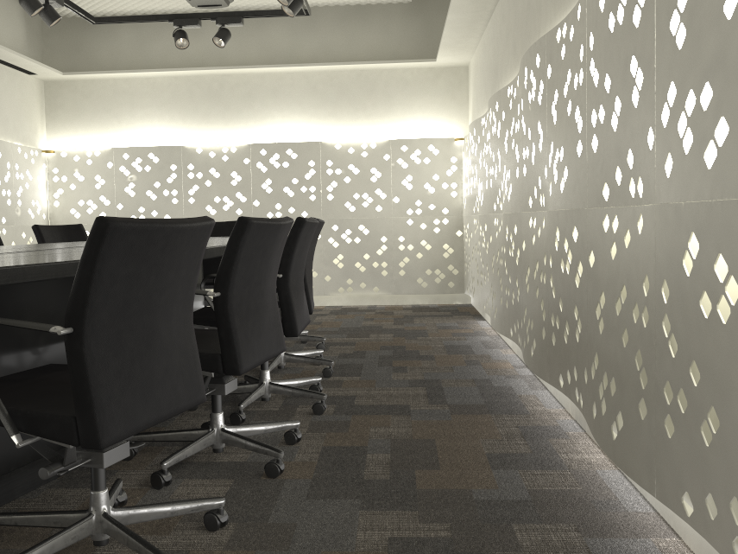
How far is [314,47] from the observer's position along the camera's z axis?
6.51m

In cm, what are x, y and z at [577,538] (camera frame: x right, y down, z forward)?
(48, 60, 178)

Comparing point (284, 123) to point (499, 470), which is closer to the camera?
point (499, 470)

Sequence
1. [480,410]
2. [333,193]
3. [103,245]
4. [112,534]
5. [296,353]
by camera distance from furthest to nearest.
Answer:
[333,193], [296,353], [480,410], [112,534], [103,245]

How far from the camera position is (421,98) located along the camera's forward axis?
21.4ft

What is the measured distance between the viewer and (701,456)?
4.90 feet

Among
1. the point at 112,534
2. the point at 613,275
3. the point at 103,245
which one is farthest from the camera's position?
the point at 613,275

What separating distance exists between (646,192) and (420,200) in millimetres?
4707

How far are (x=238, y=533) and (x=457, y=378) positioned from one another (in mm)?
1872

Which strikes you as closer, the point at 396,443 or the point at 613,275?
the point at 613,275

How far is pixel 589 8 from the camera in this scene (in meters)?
2.17

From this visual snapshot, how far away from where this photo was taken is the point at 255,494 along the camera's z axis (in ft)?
6.83

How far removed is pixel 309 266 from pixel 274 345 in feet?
3.98

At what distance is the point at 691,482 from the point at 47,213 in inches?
240

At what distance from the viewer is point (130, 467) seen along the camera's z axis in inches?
91.7

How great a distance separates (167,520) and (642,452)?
116 centimetres

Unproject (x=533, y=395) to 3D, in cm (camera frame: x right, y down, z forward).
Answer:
(68, 49, 320)

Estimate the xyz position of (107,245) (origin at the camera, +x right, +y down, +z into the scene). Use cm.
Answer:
(-49, -6, 143)

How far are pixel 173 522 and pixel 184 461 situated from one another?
50cm

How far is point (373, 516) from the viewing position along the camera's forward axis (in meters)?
1.92

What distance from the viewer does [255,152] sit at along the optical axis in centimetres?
645

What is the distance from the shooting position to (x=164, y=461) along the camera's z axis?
213 centimetres

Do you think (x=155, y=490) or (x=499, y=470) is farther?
(x=499, y=470)
